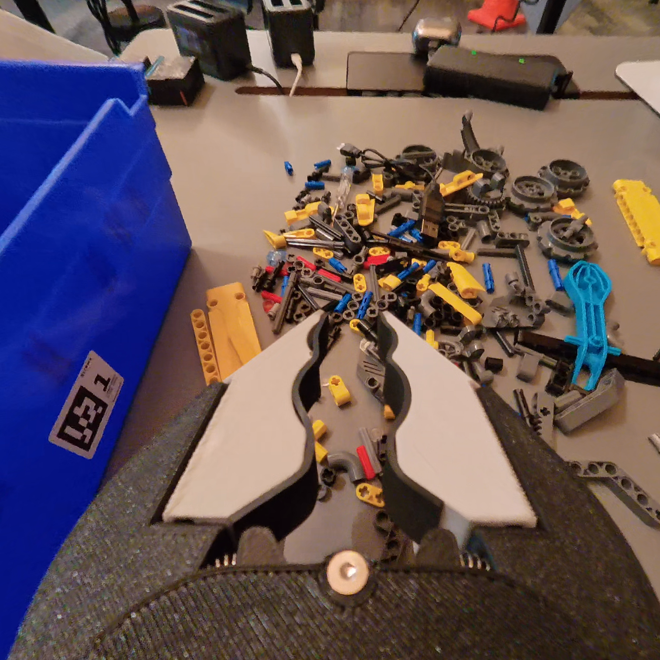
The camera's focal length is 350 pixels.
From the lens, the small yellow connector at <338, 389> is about 183 mm away.
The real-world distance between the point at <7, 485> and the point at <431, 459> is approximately 137 mm.
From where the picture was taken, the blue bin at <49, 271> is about 132 mm away.
